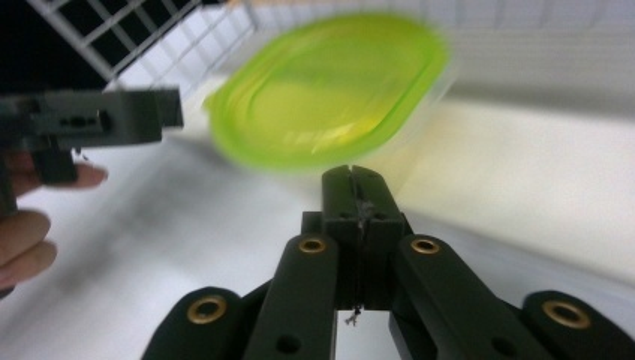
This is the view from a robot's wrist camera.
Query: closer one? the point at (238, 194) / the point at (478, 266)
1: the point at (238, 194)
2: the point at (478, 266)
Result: 2
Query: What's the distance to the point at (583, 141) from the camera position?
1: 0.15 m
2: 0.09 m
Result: 1
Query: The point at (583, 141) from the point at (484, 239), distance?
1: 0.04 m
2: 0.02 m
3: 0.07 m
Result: 3
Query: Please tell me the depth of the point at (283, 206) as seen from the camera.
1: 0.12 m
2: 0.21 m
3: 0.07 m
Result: 2
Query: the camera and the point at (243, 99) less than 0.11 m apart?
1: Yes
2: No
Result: 2
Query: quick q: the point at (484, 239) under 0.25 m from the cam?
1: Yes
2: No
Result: 1
